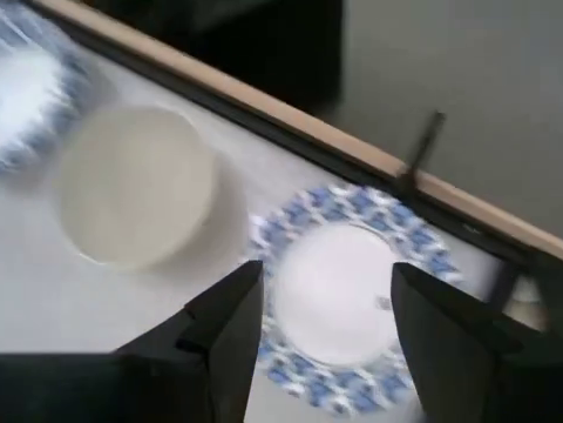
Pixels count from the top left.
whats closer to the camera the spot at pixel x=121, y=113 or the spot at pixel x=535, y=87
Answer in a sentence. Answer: Depth-wise, of the spot at pixel x=121, y=113 and the spot at pixel x=535, y=87, the nearer is the spot at pixel x=121, y=113.
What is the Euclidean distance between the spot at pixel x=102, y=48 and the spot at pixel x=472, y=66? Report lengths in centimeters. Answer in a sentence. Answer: distance from the spot at pixel x=102, y=48 to the spot at pixel x=472, y=66 is roughly 114.5 centimetres
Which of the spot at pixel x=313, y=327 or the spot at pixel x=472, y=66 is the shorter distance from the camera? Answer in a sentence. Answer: Weighing the spot at pixel x=313, y=327 against the spot at pixel x=472, y=66 for camera distance, the nearer is the spot at pixel x=313, y=327.
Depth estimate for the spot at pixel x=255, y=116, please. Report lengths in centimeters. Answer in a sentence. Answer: The z-distance from the camera to the spot at pixel x=255, y=116 is 39.8 centimetres.
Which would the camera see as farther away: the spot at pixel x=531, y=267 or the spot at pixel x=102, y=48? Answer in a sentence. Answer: Ranking the spot at pixel x=531, y=267 and the spot at pixel x=102, y=48 by depth, the farther comes out as the spot at pixel x=102, y=48.
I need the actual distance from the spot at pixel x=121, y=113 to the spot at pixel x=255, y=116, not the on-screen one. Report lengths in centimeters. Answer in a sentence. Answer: Measured in 3D, the distance from the spot at pixel x=121, y=113 to the spot at pixel x=255, y=116 is 12.9 centimetres.
